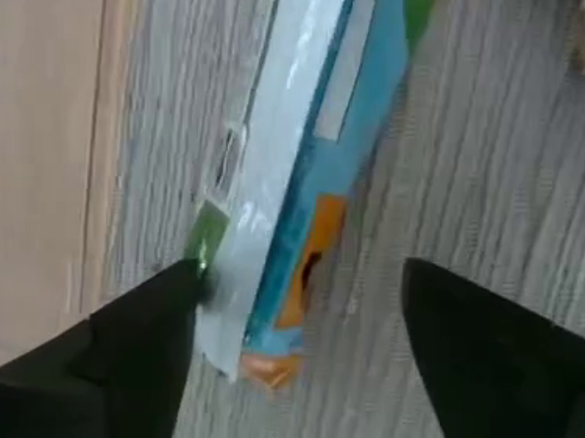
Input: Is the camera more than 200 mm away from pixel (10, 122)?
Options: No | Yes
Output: No
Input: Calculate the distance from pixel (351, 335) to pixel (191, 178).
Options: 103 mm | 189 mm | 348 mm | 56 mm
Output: 56 mm
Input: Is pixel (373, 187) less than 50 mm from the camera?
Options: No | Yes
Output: No
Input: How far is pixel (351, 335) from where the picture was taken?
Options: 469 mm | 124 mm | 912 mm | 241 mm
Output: 124 mm
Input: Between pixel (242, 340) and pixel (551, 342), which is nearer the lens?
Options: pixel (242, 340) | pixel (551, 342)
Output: pixel (551, 342)
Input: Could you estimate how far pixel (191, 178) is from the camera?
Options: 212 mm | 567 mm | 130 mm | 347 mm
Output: 130 mm
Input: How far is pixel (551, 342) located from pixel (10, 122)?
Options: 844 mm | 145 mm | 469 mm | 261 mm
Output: 145 mm
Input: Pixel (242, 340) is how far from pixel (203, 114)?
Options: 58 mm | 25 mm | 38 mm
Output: 58 mm
